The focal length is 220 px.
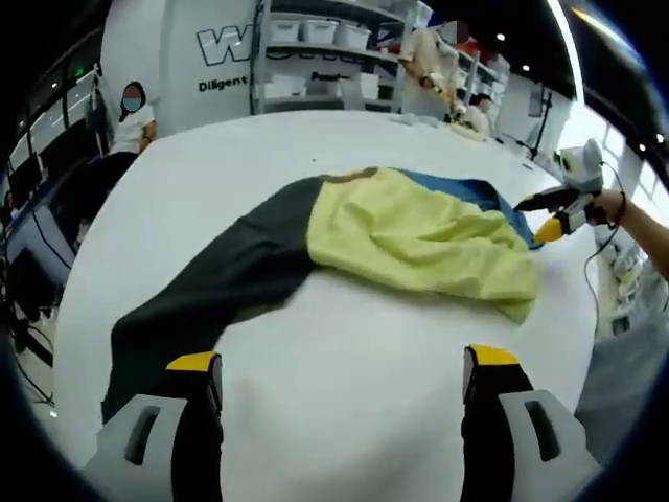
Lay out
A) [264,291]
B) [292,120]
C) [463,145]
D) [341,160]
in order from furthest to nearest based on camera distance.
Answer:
[463,145]
[292,120]
[341,160]
[264,291]

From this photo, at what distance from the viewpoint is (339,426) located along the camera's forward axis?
0.381ft

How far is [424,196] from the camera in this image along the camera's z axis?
327mm

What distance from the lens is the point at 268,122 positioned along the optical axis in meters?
0.647

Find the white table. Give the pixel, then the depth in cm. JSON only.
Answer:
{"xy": [346, 366], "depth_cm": 15.0}

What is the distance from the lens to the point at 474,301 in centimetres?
20.1

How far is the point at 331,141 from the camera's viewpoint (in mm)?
506

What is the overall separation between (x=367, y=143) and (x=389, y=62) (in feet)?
9.073

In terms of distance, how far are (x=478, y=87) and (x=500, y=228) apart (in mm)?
4108

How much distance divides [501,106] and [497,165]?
4602mm

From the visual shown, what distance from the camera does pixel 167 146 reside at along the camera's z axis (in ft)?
1.623

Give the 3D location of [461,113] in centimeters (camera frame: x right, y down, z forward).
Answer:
(86.5, -96.8, 117.5)

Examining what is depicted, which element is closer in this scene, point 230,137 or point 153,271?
point 153,271

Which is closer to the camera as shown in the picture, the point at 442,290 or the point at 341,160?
the point at 442,290

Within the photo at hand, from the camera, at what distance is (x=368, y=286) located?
8.11 inches

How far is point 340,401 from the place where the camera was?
0.130 metres

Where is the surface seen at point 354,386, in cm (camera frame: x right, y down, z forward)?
(1.1, 9.8, 13.9)

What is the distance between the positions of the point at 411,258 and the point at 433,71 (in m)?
1.497
